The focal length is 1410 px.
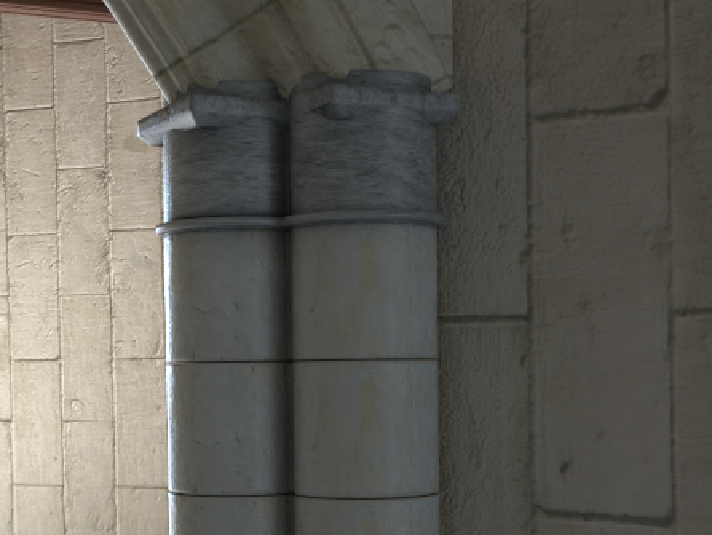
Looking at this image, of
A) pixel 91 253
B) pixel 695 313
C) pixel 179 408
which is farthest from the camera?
pixel 91 253

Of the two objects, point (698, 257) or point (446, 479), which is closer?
point (698, 257)

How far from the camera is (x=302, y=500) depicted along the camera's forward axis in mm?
2388

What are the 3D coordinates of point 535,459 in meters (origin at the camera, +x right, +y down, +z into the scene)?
(0.31, 0.33, 2.43)

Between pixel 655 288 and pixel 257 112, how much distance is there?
73 cm

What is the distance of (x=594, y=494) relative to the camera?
2367mm

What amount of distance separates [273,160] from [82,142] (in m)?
5.28

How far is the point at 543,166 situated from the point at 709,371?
45cm

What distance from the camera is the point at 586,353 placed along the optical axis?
7.84 feet

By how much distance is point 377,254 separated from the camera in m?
2.37

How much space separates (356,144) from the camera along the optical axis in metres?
2.38

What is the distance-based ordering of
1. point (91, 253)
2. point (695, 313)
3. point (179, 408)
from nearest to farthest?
point (695, 313)
point (179, 408)
point (91, 253)

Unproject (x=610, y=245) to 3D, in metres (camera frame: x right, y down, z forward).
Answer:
(0.42, -0.03, 2.38)

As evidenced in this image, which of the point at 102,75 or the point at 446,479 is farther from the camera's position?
the point at 102,75

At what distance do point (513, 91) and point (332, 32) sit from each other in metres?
0.34

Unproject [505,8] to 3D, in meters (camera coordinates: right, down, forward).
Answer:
(0.25, -0.44, 2.52)

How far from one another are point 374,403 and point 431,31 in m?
0.64

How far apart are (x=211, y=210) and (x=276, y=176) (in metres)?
0.13

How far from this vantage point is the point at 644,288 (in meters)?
2.34

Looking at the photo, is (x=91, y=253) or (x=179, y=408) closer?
(x=179, y=408)

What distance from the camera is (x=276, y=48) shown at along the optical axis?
7.97 ft

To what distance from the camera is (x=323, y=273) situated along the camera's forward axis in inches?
93.7

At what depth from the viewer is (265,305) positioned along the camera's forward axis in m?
2.44
